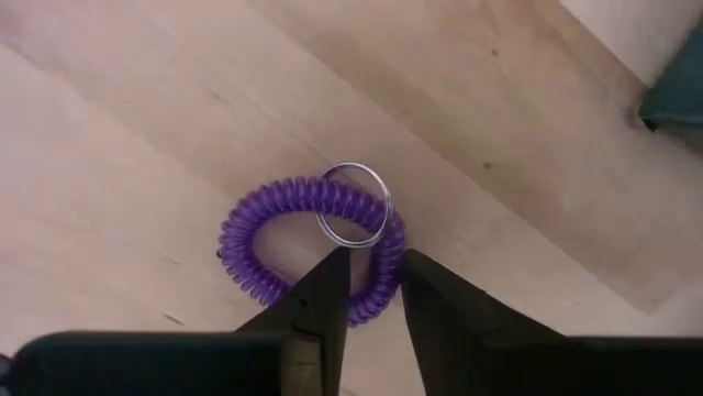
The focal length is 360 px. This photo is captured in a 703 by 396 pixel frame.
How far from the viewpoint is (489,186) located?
3.90 inches

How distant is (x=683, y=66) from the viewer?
85 mm

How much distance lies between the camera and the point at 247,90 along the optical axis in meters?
0.093

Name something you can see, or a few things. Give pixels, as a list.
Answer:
- metal ring [354,206]

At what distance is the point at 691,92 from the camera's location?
0.266 ft

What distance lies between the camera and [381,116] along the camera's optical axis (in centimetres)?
9.4

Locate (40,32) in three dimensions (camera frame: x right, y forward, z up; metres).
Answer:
(-0.079, 0.090, 0.043)

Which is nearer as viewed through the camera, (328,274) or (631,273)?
(328,274)

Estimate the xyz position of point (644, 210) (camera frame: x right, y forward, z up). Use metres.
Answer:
(0.084, 0.100, -0.003)

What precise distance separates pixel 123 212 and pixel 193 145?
0.105 ft

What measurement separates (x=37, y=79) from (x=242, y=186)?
60 millimetres

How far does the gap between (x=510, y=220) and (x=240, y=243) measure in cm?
7.7

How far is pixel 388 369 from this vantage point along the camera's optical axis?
122mm

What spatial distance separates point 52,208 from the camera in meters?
0.107

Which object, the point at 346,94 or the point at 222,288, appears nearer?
the point at 346,94

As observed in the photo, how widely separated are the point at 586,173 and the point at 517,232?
24 mm

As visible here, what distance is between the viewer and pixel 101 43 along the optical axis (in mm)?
91
